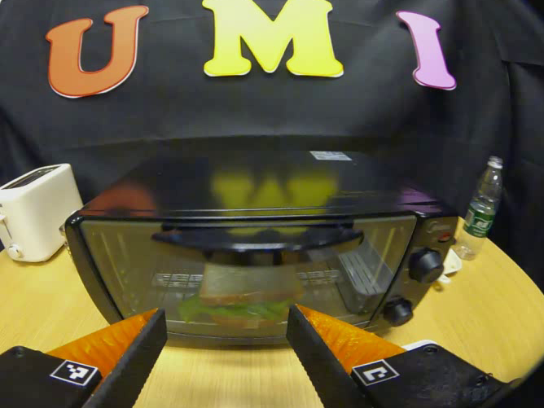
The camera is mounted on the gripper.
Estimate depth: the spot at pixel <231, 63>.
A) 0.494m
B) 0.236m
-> A)
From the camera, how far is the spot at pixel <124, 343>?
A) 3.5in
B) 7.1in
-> A)
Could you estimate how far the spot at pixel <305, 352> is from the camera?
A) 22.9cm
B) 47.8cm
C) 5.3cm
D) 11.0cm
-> D)
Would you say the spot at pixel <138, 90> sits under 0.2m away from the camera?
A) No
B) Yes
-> A)
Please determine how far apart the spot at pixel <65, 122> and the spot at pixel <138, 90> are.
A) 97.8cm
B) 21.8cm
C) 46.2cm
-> B)
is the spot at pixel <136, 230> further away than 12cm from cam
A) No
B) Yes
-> B)
